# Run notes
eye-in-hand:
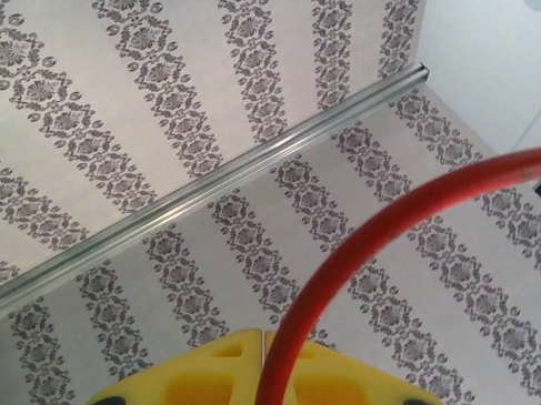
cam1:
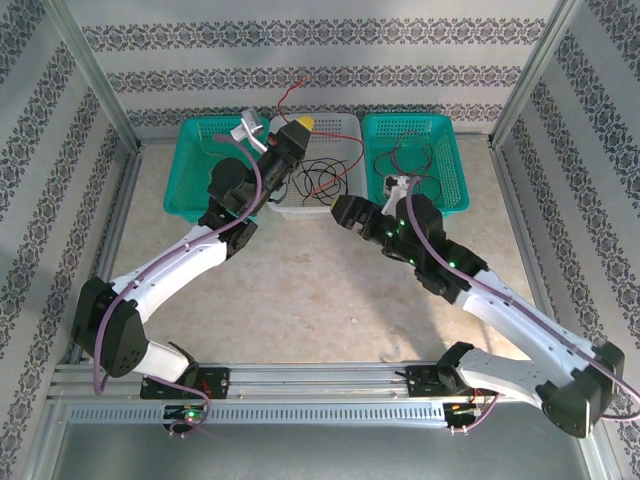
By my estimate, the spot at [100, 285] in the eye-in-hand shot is 76.7 cm from the camera.
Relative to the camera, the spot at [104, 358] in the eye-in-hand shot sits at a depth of 71.5 cm.
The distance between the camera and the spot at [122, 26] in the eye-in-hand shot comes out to 48.6 cm.
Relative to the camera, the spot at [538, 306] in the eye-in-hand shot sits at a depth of 67.1 cm.
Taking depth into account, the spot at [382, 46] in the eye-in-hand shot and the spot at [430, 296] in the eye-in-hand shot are 43.3 cm apart.
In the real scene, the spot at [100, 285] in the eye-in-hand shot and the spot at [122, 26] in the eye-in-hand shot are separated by 46.7 cm, point to point.
